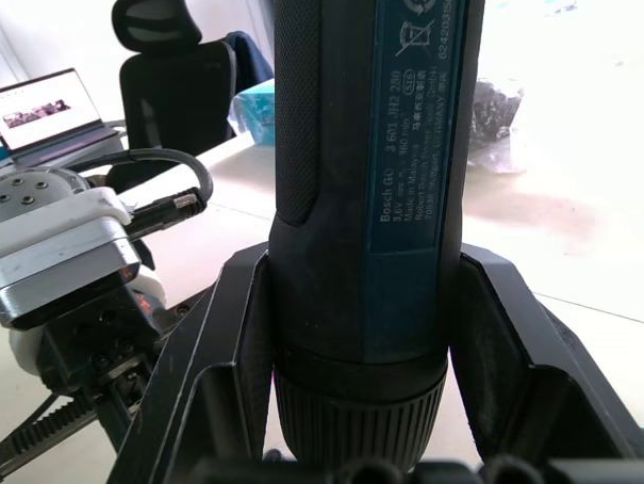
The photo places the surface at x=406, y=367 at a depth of 7.6 cm.
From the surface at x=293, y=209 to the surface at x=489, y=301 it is 3.6 cm.
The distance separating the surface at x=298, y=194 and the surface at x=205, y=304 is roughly 2.4 cm.
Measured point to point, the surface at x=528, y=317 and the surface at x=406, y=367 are 2.3 cm apart.
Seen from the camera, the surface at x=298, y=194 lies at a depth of 6.9 cm.
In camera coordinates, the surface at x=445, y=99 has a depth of 6.3 cm.
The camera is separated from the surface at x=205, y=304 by 7.0 cm.
